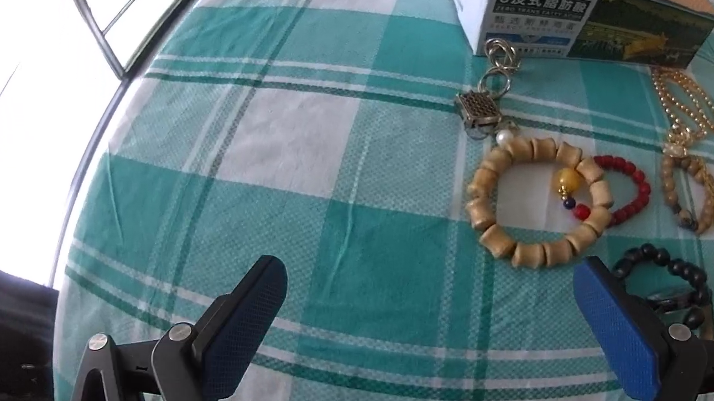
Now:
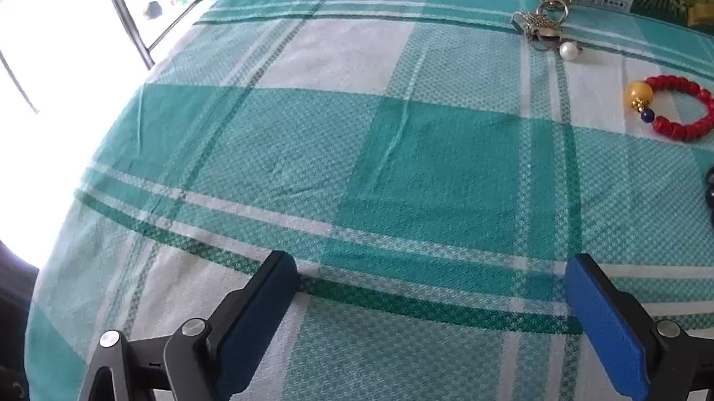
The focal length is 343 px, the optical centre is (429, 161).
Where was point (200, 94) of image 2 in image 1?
[166, 178]
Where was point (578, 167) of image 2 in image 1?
[494, 270]
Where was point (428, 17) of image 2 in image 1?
[373, 91]
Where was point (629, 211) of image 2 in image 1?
[533, 307]
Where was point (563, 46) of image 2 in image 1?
[500, 133]
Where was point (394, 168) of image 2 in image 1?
[344, 275]
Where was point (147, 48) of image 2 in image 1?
[102, 31]
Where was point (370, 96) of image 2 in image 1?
[319, 200]
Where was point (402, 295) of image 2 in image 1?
[357, 376]
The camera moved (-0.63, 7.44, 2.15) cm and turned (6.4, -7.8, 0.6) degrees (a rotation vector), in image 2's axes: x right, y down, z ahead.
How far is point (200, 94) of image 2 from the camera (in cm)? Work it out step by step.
Same point in image 1: (166, 178)
Lens distortion: too large to triangulate
Depth by eye ≈ 17.2 cm
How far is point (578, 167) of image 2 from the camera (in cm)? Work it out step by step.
Same point in image 1: (494, 270)
Lens distortion: too large to triangulate
Depth by eye ≈ 14.1 cm
